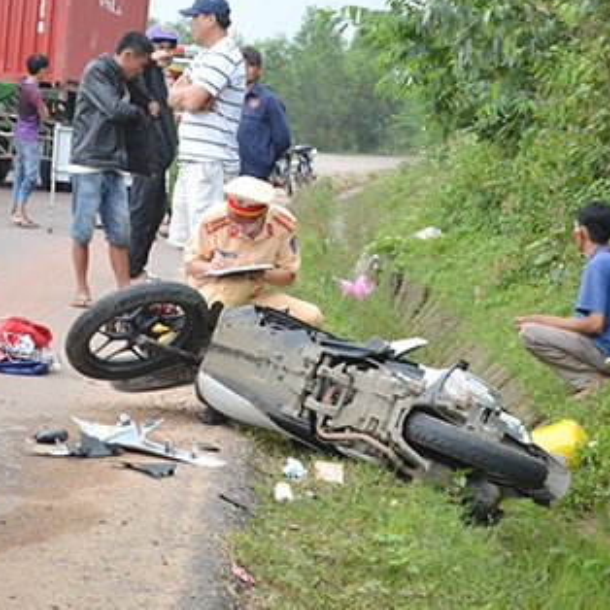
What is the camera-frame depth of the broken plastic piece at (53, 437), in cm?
699.6
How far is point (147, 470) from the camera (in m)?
6.619
